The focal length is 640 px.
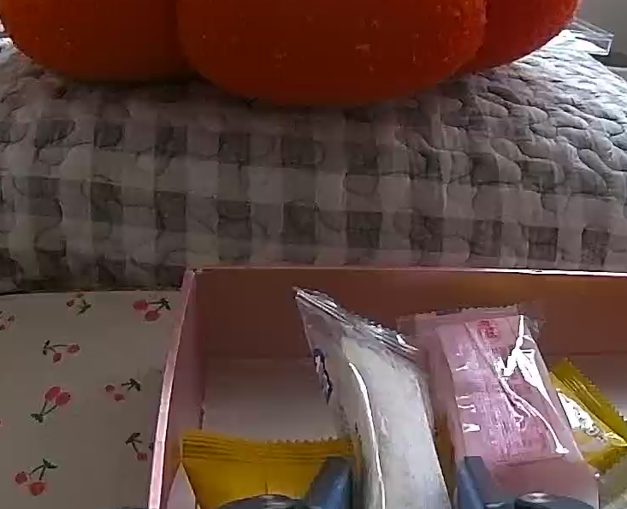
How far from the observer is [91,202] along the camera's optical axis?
0.285 meters

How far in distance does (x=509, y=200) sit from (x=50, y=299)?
228 millimetres

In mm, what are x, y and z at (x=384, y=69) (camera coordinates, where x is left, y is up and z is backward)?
(-30, 83, -275)

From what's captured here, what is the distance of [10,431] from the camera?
0.223 m

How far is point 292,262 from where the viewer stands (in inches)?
11.83

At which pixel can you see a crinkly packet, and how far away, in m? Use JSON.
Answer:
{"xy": [395, 470], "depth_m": 0.136}

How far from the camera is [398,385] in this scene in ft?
0.513

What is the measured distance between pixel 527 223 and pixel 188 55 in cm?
18.3

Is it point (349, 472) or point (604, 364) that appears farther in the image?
point (604, 364)

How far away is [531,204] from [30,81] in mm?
279

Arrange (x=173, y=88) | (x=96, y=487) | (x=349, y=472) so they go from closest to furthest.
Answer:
(x=349, y=472)
(x=96, y=487)
(x=173, y=88)

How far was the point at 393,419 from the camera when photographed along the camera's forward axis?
0.148 m

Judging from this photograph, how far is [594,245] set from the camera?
31.1cm

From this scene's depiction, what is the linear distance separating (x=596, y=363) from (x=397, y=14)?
17.9cm

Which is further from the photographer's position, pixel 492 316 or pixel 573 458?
pixel 492 316

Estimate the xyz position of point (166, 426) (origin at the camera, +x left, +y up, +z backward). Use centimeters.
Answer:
(4.3, -4.8, -17.3)

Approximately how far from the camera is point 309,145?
1.003ft

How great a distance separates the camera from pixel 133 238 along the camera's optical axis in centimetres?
29.1
